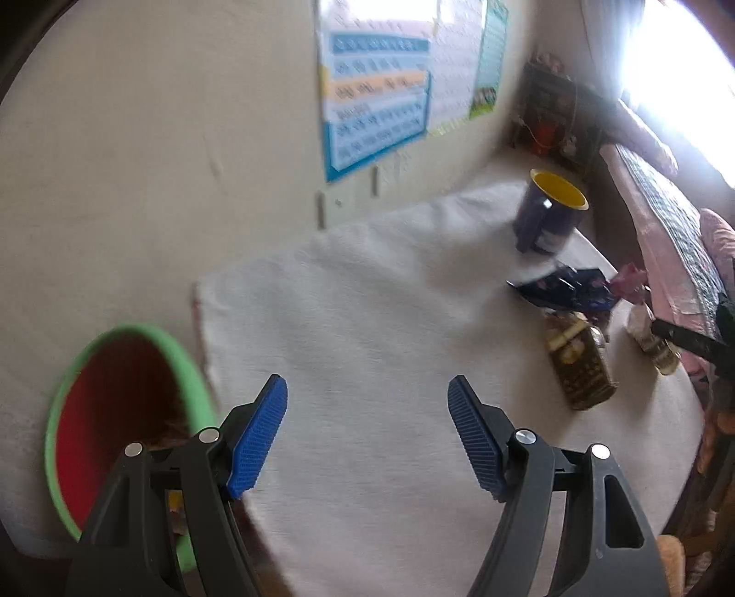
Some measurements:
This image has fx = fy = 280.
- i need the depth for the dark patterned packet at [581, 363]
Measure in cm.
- 19.1 cm
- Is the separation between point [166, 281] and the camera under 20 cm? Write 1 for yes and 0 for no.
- 0
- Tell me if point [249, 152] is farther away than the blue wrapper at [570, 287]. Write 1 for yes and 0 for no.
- 1
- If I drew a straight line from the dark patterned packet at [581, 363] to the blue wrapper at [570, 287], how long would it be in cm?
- 7.7 cm
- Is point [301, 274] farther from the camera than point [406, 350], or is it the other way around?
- point [301, 274]
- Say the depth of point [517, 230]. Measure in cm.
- 32.2 cm
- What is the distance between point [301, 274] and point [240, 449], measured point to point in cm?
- 22.7 cm
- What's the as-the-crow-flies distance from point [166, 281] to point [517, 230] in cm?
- 46.5 cm
